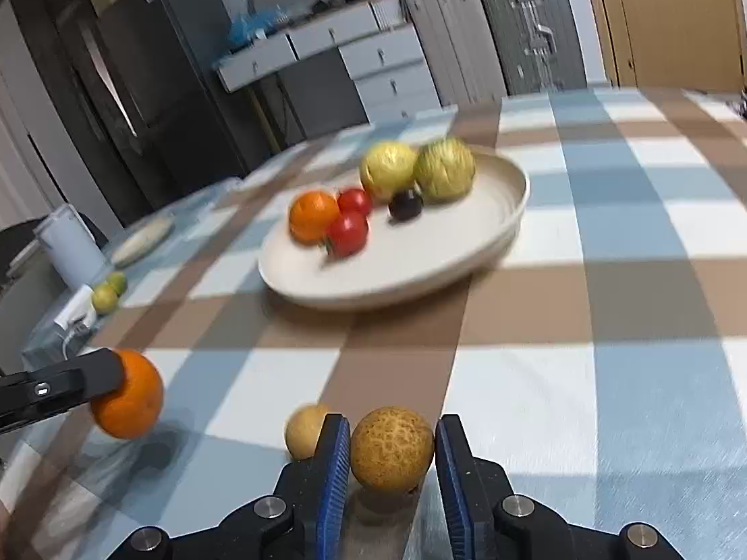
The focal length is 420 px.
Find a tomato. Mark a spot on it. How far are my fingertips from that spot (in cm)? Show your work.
Where the fingertips would meet: at (394, 442), depth ≈ 12.9 cm
Tomato: at (346, 237), depth ≈ 25.3 cm
Forward = object depth - fingertip depth = 25.3 - 12.9 = 12.4 cm
Right of the fingertips ≈ -2.9 cm
Down from the fingertips ≈ -9.3 cm
Total distance = sqrt(forward^2 + right^2 + down^2) = sqrt(12.4^2 + (-2.9)^2 + (-9.3)^2) = 15.8 cm
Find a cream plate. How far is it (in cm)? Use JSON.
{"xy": [418, 255], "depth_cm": 24.2}
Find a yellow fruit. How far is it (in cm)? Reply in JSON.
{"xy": [391, 450], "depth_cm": 10.6}
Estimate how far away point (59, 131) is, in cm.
195.0
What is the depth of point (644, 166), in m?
0.245
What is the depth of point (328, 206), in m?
0.278
